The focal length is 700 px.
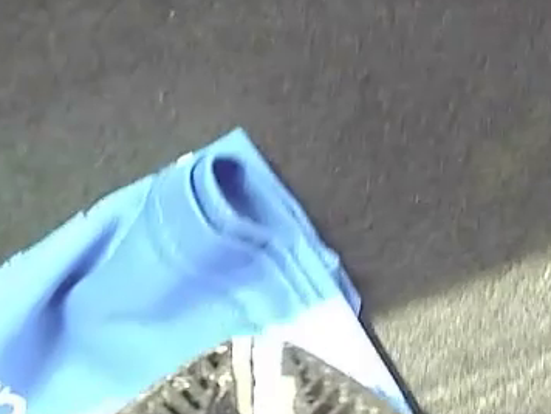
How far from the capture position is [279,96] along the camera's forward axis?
0.197 m

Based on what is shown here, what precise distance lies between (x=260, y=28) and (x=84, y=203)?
0.068 meters

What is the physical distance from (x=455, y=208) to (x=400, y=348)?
4.2 centimetres

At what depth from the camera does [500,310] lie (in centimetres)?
19.3

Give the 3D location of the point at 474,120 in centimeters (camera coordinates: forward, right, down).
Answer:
(19.5, 5.5, -2.4)

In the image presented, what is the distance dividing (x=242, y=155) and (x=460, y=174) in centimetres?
6.1

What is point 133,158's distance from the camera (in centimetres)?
19.8

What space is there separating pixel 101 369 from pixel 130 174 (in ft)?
0.176

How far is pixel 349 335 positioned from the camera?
183 mm

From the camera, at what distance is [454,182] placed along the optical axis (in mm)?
195

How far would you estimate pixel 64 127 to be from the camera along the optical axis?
199mm

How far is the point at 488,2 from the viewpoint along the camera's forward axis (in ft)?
0.642

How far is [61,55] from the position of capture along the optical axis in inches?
7.85

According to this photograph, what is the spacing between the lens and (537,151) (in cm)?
19.4

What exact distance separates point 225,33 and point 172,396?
11.4cm

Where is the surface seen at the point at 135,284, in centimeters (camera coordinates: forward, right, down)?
(18.1, -3.6, 2.0)

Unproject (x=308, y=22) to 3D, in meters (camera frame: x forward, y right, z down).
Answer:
(0.197, 0.009, -0.050)
